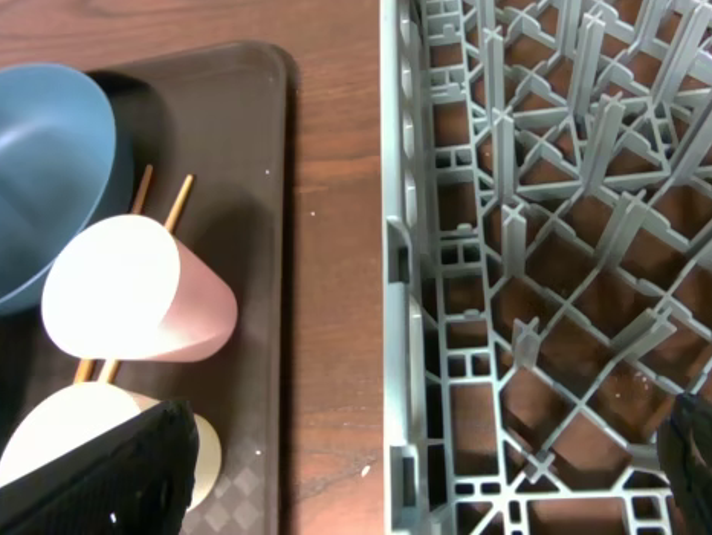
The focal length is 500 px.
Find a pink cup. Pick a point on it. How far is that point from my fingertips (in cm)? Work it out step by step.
Where the fingertips would meet: at (420, 439), depth ≈ 9.5 cm
Pink cup: at (139, 304), depth ≈ 24.6 cm
Forward = object depth - fingertip depth = 24.6 - 9.5 = 15.1 cm
Right of the fingertips ≈ -14.1 cm
Down from the fingertips ≈ -1.1 cm
Total distance = √(forward² + right² + down²) = √(15.1² + (-14.1)² + (-1.1)²) = 20.7 cm
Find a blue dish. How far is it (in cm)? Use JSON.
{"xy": [34, 158], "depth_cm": 39.9}
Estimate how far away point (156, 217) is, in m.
0.37
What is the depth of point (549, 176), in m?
0.32
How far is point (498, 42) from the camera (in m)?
0.26
